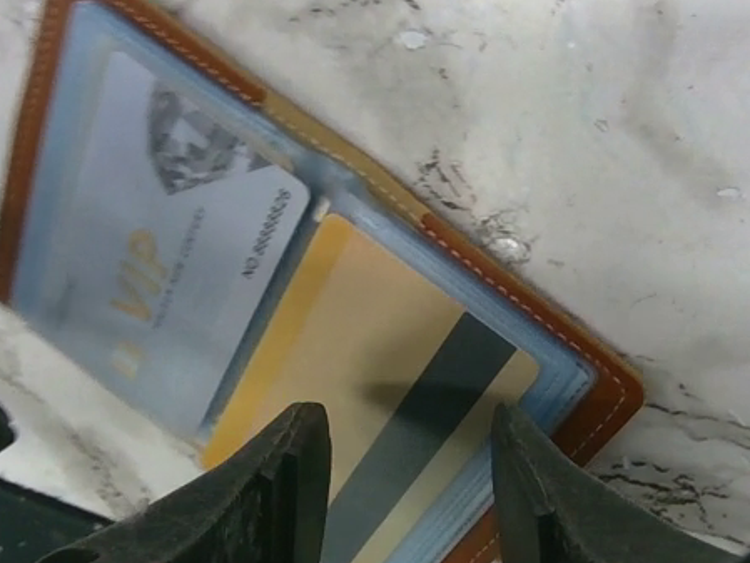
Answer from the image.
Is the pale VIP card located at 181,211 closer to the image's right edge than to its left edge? no
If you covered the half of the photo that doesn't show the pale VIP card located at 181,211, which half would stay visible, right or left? left
